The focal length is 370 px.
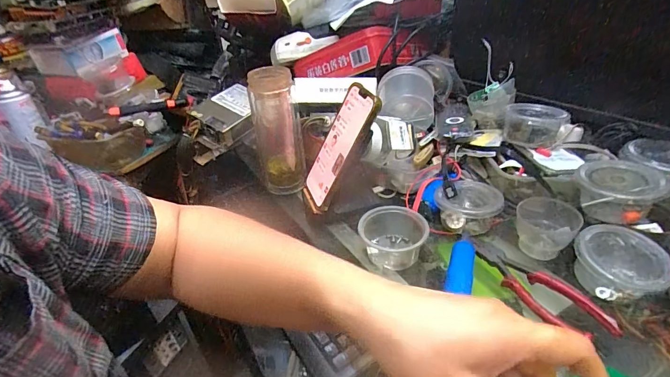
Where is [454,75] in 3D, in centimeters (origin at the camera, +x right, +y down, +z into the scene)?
(19.1, -18.0, 59.7)

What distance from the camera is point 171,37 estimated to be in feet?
2.875

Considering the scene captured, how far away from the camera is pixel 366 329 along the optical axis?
0.241 metres

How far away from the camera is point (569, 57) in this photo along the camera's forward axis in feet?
1.564

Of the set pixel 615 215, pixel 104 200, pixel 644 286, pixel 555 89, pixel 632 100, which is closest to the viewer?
pixel 104 200

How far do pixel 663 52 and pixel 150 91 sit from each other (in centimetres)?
90.7

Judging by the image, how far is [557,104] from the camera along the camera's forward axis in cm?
50.3

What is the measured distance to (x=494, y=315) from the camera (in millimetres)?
227

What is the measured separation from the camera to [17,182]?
0.227 m

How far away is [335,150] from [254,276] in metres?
0.227

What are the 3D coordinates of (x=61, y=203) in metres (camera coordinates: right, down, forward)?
(-0.188, 0.010, 0.253)

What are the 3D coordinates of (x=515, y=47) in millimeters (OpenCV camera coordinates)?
(254, -198, 525)

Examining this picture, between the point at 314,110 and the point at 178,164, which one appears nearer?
the point at 314,110

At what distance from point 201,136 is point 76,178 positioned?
397mm

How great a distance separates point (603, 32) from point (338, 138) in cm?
33.7

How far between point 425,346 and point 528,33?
46.3cm

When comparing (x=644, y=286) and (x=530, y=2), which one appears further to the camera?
(x=530, y=2)

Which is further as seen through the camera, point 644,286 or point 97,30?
point 97,30

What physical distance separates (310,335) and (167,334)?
54.5 cm

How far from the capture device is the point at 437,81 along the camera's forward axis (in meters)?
0.620

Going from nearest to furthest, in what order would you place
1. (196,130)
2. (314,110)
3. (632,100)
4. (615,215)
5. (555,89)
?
(615,215) → (632,100) → (555,89) → (314,110) → (196,130)

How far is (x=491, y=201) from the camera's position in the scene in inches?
17.64

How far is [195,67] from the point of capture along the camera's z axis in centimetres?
89.8
